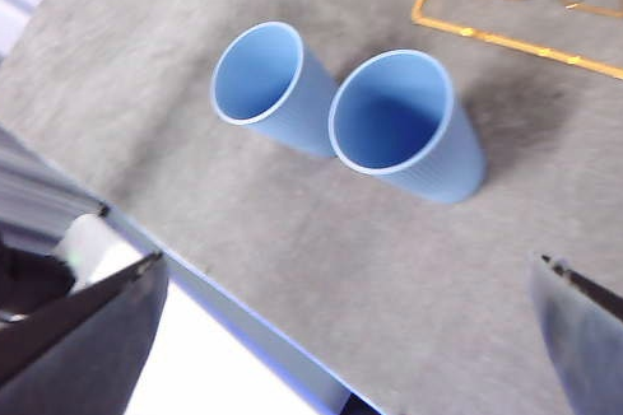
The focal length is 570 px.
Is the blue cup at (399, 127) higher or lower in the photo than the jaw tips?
higher

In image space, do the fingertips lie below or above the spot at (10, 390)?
above

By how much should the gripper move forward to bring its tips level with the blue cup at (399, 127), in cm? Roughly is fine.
30

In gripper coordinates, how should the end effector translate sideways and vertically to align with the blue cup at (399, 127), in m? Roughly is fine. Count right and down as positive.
[+0.03, +0.06]

